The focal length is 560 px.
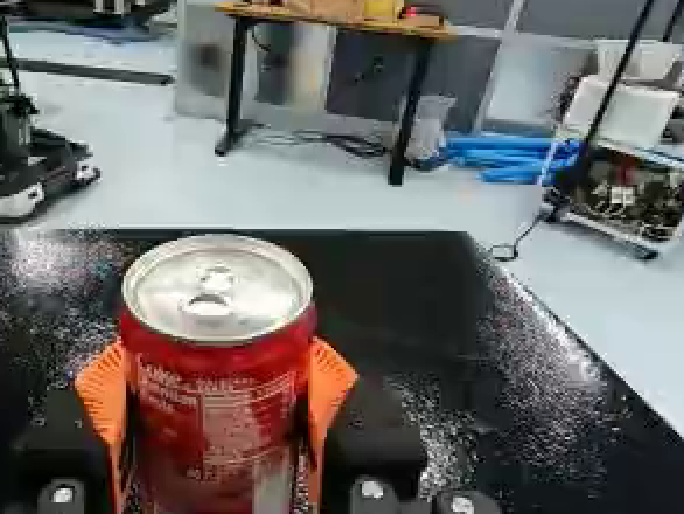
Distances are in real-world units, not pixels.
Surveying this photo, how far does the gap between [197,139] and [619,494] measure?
2.94m

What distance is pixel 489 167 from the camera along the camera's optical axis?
3.22 meters

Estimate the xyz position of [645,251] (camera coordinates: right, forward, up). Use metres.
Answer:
(1.208, 2.612, 0.020)

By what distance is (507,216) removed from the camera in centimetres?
277.2

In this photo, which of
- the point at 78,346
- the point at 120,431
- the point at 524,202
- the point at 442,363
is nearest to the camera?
the point at 120,431

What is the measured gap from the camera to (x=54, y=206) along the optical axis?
79.54 inches

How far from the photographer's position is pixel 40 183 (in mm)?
1905

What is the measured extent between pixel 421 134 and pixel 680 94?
1.07m

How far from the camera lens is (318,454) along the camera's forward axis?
0.15 metres

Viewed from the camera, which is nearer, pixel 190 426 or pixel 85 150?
pixel 190 426

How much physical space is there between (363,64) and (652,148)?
1.37 meters

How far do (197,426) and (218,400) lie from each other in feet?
0.04

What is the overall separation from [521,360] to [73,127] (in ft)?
9.87

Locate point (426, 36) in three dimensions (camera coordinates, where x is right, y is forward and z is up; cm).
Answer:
(32.4, 243.9, 90.4)

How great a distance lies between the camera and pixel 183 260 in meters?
0.17

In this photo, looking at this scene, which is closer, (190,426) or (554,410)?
(190,426)

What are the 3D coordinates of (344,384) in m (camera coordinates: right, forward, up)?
(0.000, 0.167, -0.037)

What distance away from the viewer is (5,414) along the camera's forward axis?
23.0 cm

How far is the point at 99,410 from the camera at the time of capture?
0.14m

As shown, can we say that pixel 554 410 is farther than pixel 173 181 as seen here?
No

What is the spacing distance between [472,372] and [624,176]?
254.3 cm

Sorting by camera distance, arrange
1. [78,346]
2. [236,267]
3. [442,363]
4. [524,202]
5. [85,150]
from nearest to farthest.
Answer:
[236,267]
[78,346]
[442,363]
[85,150]
[524,202]

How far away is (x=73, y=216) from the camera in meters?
1.98
